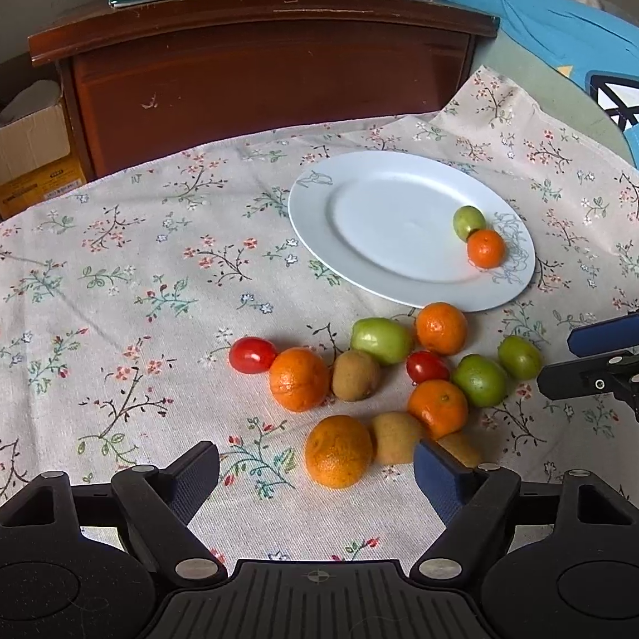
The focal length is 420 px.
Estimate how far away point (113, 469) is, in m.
0.19
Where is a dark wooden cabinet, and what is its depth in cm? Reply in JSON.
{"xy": [262, 74], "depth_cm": 32.9}
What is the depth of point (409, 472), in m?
0.20
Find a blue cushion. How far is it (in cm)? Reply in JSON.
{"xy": [624, 74], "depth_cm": 25.2}
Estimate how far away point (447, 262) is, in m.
0.30
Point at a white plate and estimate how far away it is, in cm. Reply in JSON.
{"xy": [374, 263], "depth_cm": 28.3}
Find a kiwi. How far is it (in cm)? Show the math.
Position in the image: (396, 437)
Edge pixels: (395, 412), (404, 463)
Apparent span = √((404 - 395)² + (463 - 412)²) = 52 px
Real span ≈ 2.5 cm
Distance = focal length × real span / apparent span = 420 × 2.5 / 52 = 20.2 cm
